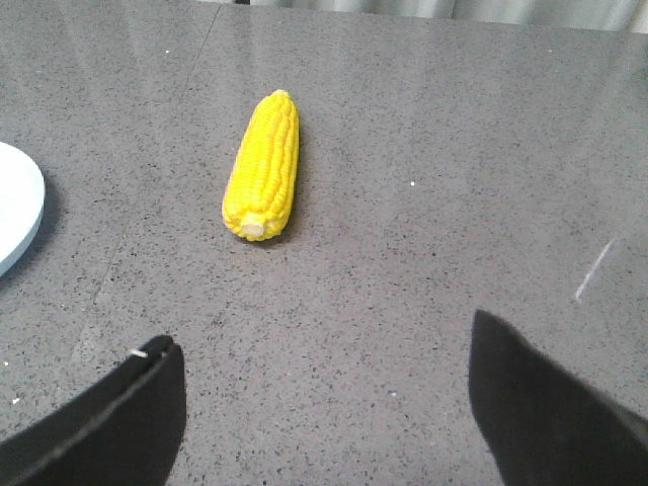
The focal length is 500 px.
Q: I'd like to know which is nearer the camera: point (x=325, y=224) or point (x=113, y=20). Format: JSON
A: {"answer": "point (x=325, y=224)"}
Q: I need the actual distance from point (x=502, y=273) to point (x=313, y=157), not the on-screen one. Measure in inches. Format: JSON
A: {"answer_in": 7.5}
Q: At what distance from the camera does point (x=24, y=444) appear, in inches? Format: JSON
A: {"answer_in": 2.8}
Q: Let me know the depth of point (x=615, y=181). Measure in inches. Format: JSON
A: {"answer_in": 17.8}
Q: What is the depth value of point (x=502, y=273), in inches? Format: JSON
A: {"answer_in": 14.7}
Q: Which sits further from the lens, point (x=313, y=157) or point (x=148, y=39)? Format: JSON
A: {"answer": "point (x=148, y=39)"}
